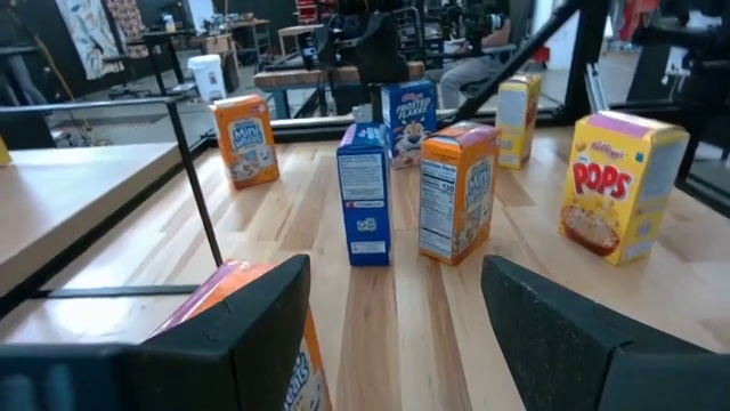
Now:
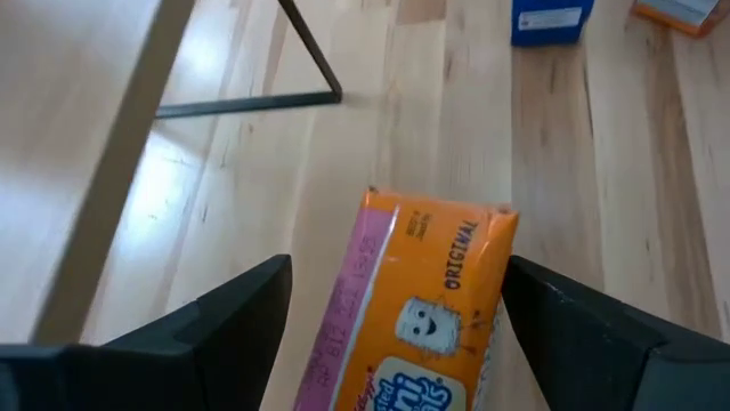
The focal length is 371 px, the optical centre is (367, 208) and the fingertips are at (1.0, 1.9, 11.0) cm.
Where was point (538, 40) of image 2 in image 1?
[366, 261]
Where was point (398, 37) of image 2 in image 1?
[279, 256]
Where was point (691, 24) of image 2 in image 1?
[446, 258]
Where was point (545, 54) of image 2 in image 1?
[371, 271]
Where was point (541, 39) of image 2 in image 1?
[366, 260]
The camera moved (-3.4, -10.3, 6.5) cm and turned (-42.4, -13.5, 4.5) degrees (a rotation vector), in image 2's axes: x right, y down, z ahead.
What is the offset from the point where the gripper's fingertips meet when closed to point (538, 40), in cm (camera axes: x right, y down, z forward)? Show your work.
Same point in image 1: (366, 261)
Lens distortion: small
Corrected for the turn = (366, 261) rotated by (42.4, 13.5, -4.5) degrees = (461, -54)
Disparity in y = -54 - 40 = -94 px
Pixels from centre = -54 - 208 = -262 px
Depth = (focal length * move down - pixels from centre * move ahead) / disparity = (371 * (-10.3) - (-262) * 6.5) / (-94) = (-3821.3 - (-1703)) / (-94) = -2118.3 / (-94) = 22.5 cm
Right of the camera: about 10.6 cm
Down from the camera: about -10.4 cm
Offset = (right, down, depth) - fingertips = (10.6, -10.4, 22.5) - (1.0, 1.9, 11.0) = (9.6, -12.3, 11.5) cm
Between the fingers? no
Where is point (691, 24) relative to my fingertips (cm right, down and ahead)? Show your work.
Same point in image 1: (446, 258)
Lens distortion: small
Corrected for the turn = (446, 258) rotated by (42.4, 13.5, -4.5) degrees = (571, -76)
Disparity in x = 571 - 691 = -120 px
Pixels from centre = 571 - 367 = 204 px
Depth = (focal length * move right - pixels from centre * move ahead) / disparity = (371 * (-3.4) - 204 * 6.5) / (-120) = (-1261.4 - 1326) / (-120) = -2587.4 / (-120) = 21.6 cm
Right of the camera: about 19.1 cm
Down from the camera: about -10.9 cm
Offset = (right, down, depth) - fingertips = (19.1, -10.9, 21.6) - (1.0, 1.9, 11.0) = (18.1, -12.8, 10.6) cm
Between the fingers? no
